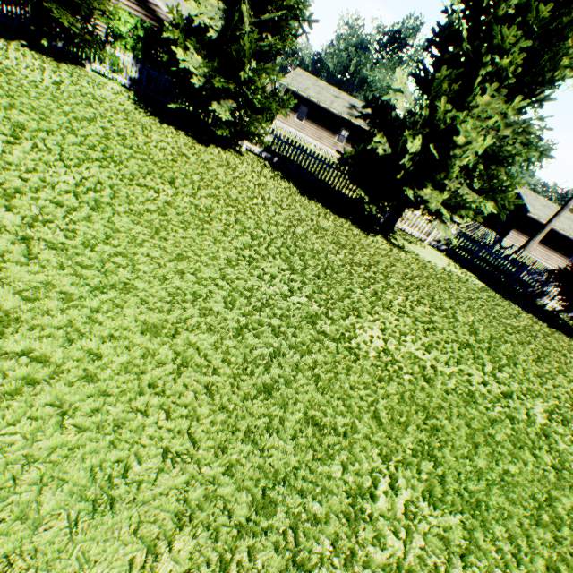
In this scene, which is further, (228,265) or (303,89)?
(303,89)

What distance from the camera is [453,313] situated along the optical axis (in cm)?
727

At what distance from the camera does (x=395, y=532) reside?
2285mm

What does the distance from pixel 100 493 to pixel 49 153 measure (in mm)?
5548

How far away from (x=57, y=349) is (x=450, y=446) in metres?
4.15

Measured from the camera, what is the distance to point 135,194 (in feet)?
16.3

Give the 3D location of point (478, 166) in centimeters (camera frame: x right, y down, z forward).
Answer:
(590, -367, 880)

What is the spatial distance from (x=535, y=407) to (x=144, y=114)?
13629 mm

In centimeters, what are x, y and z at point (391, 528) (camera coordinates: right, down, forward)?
(86, 198, 234)

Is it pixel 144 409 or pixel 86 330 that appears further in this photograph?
pixel 86 330

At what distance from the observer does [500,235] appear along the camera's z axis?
32.3m

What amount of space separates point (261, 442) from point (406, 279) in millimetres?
6725

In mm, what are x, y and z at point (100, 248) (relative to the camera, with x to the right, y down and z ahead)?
(-2262, -463, 3488)

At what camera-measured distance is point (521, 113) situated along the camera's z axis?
8.32 m

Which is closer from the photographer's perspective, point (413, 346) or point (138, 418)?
point (138, 418)

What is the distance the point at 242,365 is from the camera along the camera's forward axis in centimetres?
296

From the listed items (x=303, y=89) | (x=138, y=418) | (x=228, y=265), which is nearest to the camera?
(x=138, y=418)

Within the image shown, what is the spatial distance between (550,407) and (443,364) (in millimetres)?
2476

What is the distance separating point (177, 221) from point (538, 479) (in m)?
6.22

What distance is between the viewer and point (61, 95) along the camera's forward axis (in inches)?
309

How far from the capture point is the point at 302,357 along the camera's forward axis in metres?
3.49

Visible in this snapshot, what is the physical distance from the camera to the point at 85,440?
1891mm

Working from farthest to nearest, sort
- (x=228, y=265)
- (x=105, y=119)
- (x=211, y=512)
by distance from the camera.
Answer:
(x=105, y=119) → (x=228, y=265) → (x=211, y=512)
